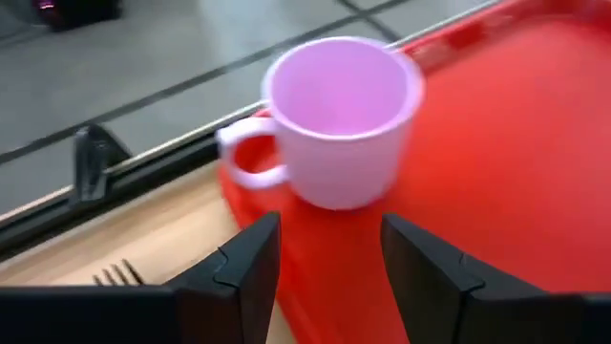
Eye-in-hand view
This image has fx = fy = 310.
**Which way should the end effector shift to line up with the pale pink plastic mug @ x=345, y=85, left or right?**
right

**I want to know the distance between the gripper fingertips and the black fork @ x=109, y=277. Answer in m.**
0.20

**How far do the arm's fingertips sit from the tray @ x=503, y=185, in m?**
0.19

**How far ahead of your fingertips is the pale pink plastic mug @ x=345, y=85, counting only the way the gripper faces, in m?**
0.13

